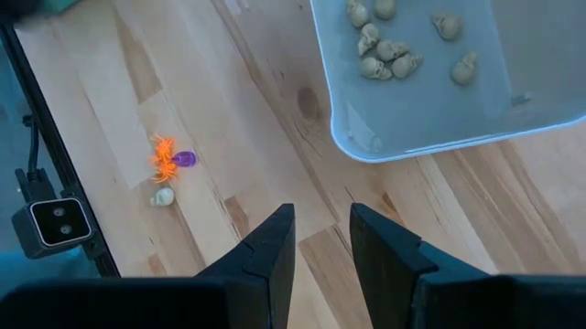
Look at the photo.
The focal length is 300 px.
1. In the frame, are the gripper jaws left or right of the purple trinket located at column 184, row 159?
Right
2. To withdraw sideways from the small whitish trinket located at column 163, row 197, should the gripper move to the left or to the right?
Right
